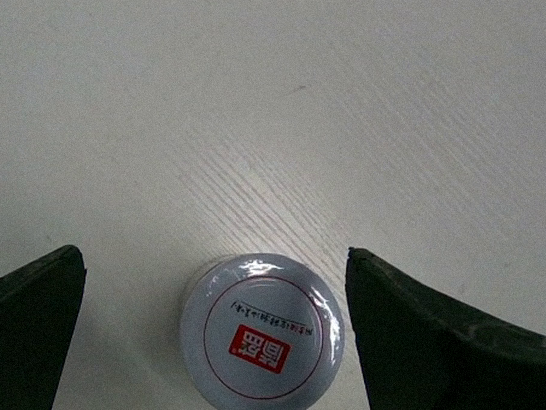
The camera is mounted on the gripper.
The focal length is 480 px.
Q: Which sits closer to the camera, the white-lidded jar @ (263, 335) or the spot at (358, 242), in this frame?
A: the white-lidded jar @ (263, 335)
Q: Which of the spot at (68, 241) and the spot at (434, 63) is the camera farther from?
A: the spot at (434, 63)
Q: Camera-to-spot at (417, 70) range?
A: 0.304 m
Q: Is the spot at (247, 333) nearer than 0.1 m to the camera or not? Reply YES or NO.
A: NO
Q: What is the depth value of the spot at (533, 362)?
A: 0.062 m
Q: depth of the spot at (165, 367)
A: 0.253 m
